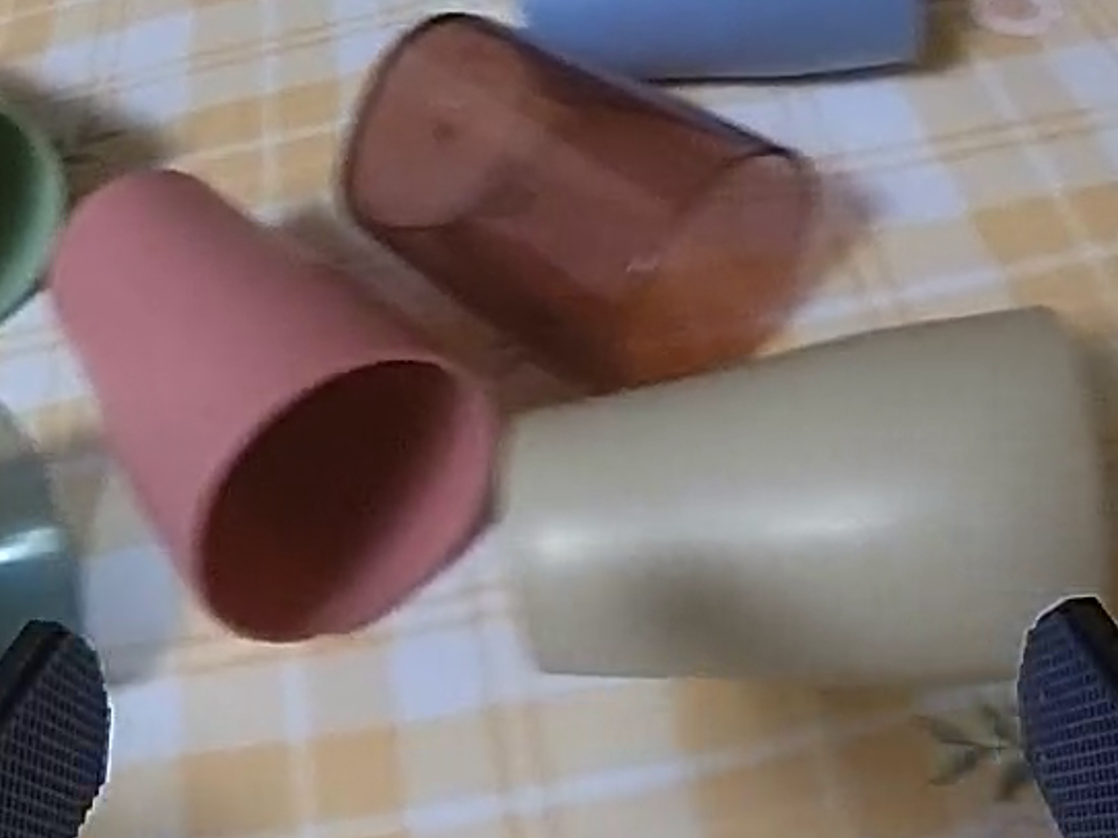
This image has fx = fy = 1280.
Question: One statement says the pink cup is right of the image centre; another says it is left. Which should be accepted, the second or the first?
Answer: the second

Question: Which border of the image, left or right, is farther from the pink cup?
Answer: right

